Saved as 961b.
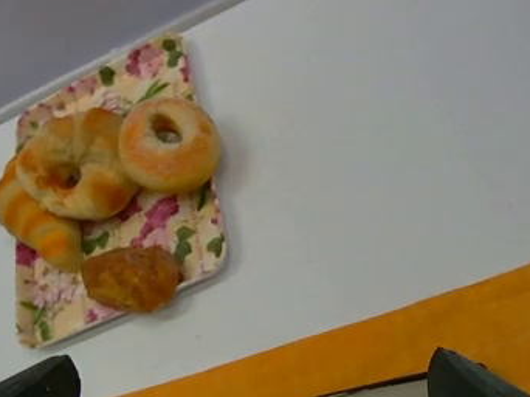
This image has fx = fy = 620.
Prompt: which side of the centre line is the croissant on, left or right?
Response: left

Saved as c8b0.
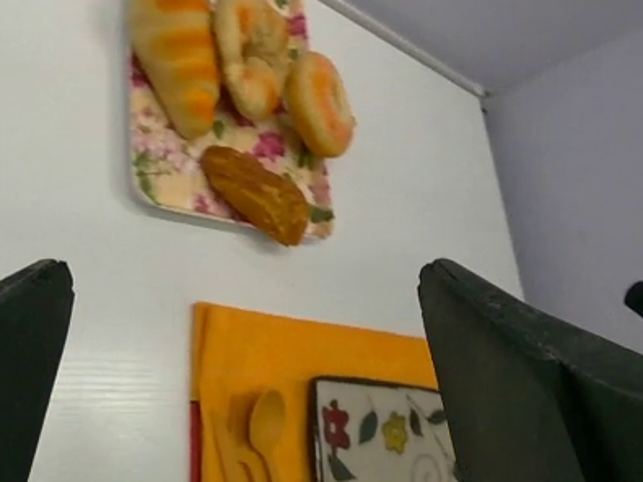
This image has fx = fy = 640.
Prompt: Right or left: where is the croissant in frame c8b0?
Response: left

